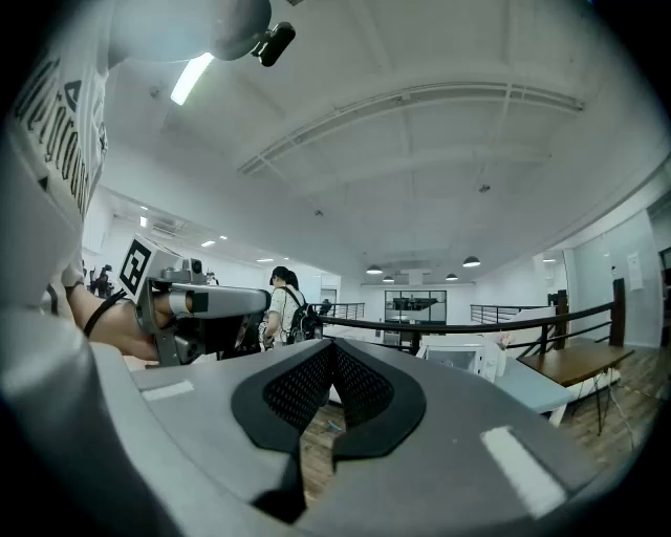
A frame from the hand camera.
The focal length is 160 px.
Give me the depth of the spot at [340, 180]. Measure in m. Number only. Answer: 3.05
Estimate, in the real 3D scene, the distance from the microwave at [463, 359] to the spot at [249, 164]. Measure in m. Number only. Answer: 3.63
Range to the spot at [239, 231]? Measure in m. Number only. Answer: 2.81
What's the depth to the microwave at [463, 359]? Measure in m. Number only. Answer: 0.70
